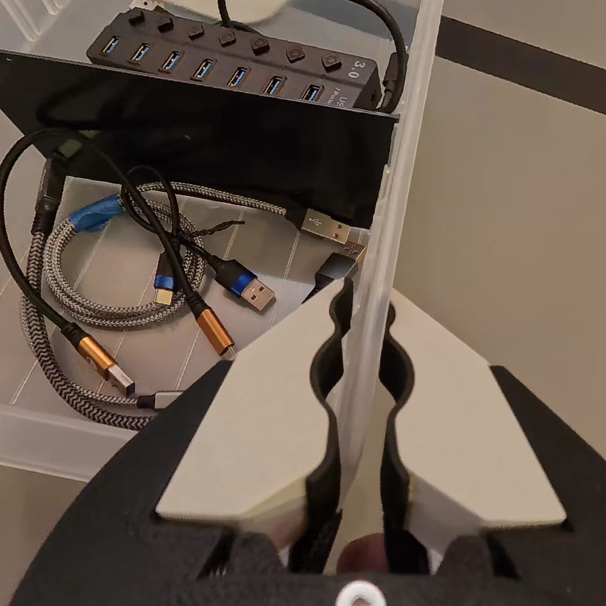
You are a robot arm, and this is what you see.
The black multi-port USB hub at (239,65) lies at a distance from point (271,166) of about 0.060 metres.
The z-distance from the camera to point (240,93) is 0.174 metres.
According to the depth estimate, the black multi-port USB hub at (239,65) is 0.226 metres from the camera.
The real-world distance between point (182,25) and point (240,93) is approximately 0.104 metres.
